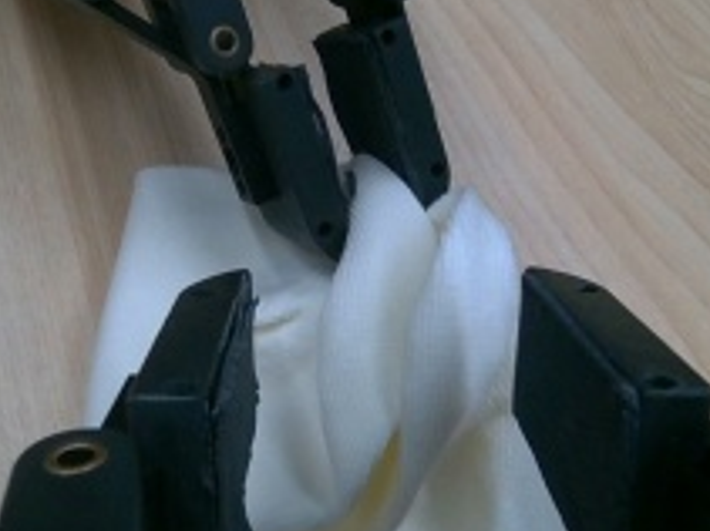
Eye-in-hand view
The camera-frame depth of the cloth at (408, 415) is 98 millimeters.
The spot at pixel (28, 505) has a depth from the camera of 58 millimeters.
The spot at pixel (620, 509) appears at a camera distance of 70 millimeters.
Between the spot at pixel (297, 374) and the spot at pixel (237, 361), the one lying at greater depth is the spot at pixel (297, 374).
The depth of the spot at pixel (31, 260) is 159 millimeters.
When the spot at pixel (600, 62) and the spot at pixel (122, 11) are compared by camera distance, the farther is the spot at pixel (600, 62).
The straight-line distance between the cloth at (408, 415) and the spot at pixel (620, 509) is 33 millimeters.
